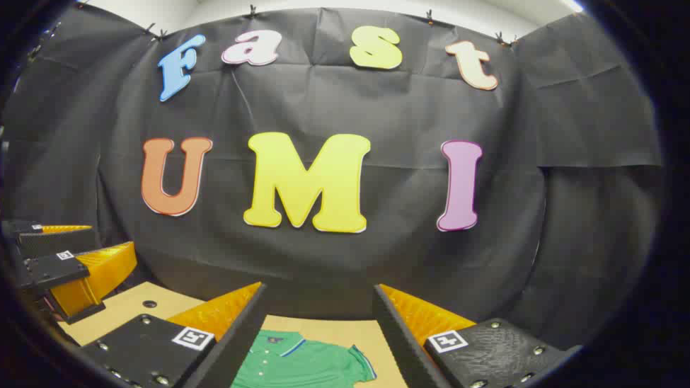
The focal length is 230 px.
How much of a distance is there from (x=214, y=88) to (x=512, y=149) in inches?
42.83

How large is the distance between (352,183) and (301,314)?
48.4 centimetres

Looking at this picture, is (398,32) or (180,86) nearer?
(180,86)

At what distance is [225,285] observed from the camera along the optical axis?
583 millimetres

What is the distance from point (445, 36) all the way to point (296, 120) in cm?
85.0

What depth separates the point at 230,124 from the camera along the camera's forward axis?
0.612m

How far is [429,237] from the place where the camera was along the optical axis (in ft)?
2.060

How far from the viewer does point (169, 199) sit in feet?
1.861

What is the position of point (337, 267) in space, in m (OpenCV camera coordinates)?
(-0.019, 0.234, 0.609)

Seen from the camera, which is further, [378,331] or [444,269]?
[444,269]

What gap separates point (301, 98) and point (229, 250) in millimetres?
567

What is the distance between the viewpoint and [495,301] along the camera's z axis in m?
0.642

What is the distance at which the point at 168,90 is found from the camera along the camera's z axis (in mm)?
570

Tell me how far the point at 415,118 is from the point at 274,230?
0.578 meters

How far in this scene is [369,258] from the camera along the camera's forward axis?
0.616 meters

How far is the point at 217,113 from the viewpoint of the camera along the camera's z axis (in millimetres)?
604

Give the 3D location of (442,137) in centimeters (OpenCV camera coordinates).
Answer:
(31.5, -19.9, 65.6)

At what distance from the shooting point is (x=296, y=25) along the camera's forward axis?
0.653m

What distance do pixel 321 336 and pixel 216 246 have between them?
433 millimetres

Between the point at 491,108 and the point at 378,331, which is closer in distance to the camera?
the point at 378,331

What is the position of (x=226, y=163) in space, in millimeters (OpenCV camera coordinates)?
(-353, -103, 604)
